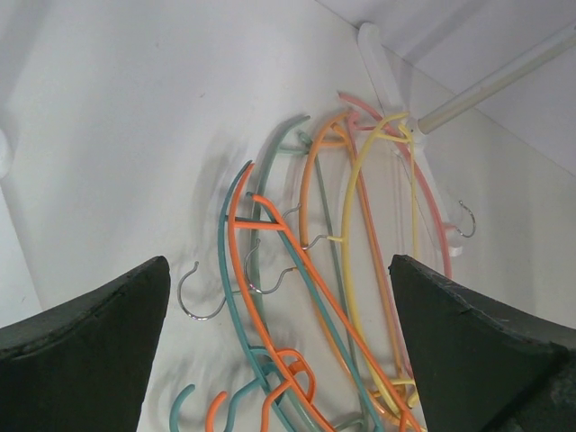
So how far away from us is the point at (341, 344) in this picture (cm)?
=> 42.5
Along the viewing direction, how far away is the point at (146, 287) (cm)?
=> 12.3
Say the depth of the point at (481, 60). In cm, please.
=> 63.5
Could you work out the distance between the point at (269, 400) and the point at (402, 377) (cm)?
=> 19.3
distance from camera to the point at (269, 400) (cm)?
=> 35.5
Which of the point at (28, 103) and the point at (402, 377) is at the front, depth-wise?
=> point at (28, 103)
